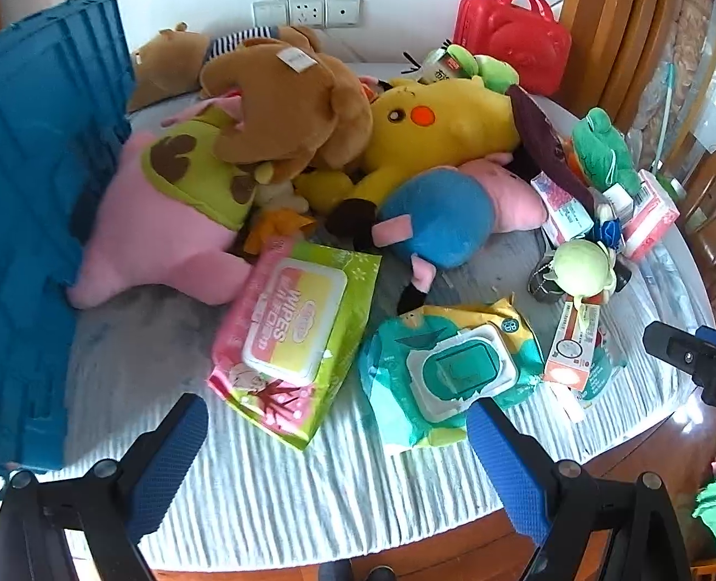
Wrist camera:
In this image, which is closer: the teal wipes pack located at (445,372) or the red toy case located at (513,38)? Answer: teal wipes pack
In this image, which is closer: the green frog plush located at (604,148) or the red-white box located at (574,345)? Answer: red-white box
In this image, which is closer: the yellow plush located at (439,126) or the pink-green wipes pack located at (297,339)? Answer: pink-green wipes pack
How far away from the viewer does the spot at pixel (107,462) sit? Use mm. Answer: 62
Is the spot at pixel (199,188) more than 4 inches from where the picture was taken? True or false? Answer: true
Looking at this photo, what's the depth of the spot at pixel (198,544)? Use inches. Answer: 7.2
